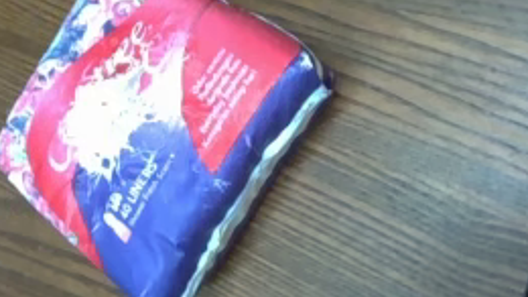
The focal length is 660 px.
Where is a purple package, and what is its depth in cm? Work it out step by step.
Position in the image: (175, 94)
Endpoints: (70, 240), (229, 5)
Apparent size = sqrt((229 - 70)^2 + (240 - 5)^2) = 284 px
Physical size: about 13.1 cm
Distance from the camera = focal length * physical size / apparent size = 660 * 13.1 / 284 = 30.4 cm
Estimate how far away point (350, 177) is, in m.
0.301
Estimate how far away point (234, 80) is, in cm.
27.5
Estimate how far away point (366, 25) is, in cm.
30.8
